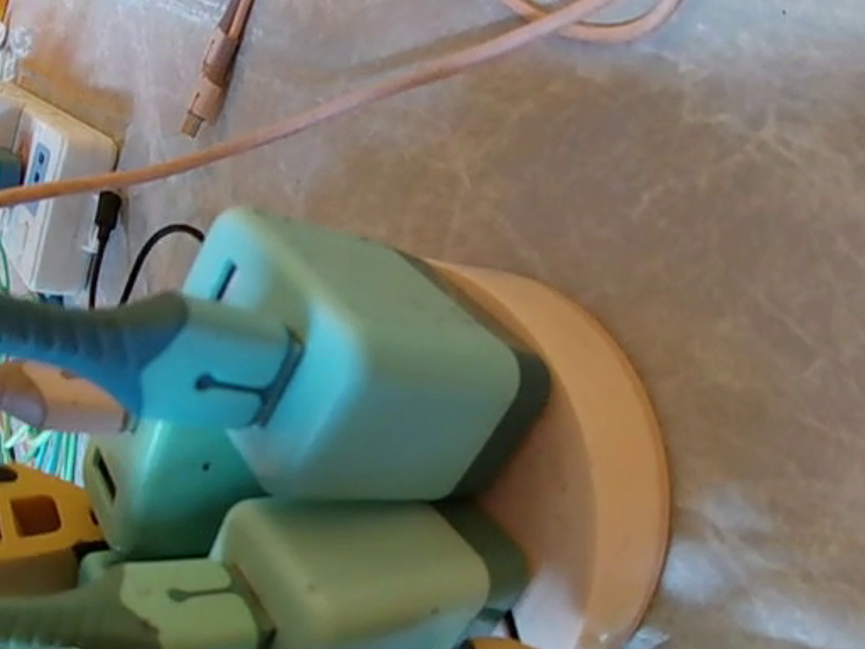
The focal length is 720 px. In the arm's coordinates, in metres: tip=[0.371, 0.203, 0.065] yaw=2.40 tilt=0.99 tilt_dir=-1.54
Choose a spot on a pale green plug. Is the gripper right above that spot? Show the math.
Pale green plug: pixel (359, 607)
Going straight down, the gripper lands at: (360, 643)
Error right in the picture ≈ 0.010 m
Error up in the picture ≈ 0.009 m
Picture right, in the arm's axes = (cos(yaw), sin(yaw)) = (cos(2.40), sin(2.40)) = (-0.737, 0.675)
Picture up, in the arm's axes = (-sin(yaw), cos(yaw)) = (-0.675, -0.737)
Move = error right · picture right + error up · picture up = 0.010 · (-0.737, 0.675) + 0.009 · (-0.675, -0.737) = (-0.013, 0.000) m
Target = tip + move = (0.371, 0.203) + (-0.013, 0.000) = (0.358, 0.203) m
Length of the move = √((-0.013)² + 0.000²) = 0.013 m
Lined up (within 0.02 m)? 0.013 < 0.02, so yes
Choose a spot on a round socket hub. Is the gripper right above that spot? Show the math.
Round socket hub: pixel (593, 447)
Going straight down, the gripper lands at: (360, 643)
Error right in the picture ≈ 0.019 m
Error up in the picture ≈ 0.027 m
Picture right, in the arm's axes = (cos(yaw), sin(yaw)) = (cos(2.40), sin(2.40)) = (-0.737, 0.675)
Picture up, in the arm's axes = (-sin(yaw), cos(yaw)) = (-0.675, -0.737)
Move = error right · picture right + error up · picture up = 0.019 · (-0.737, 0.675) + 0.027 · (-0.675, -0.737) = (-0.032, -0.007) m
Target = tip + move = (0.371, 0.203) + (-0.032, -0.007) = (0.339, 0.196) m
Length of the move = √((-0.032)² + (-0.007)²) = 0.033 m
Lined up (within 0.02 m)? 0.033 ≥ 0.02, so no
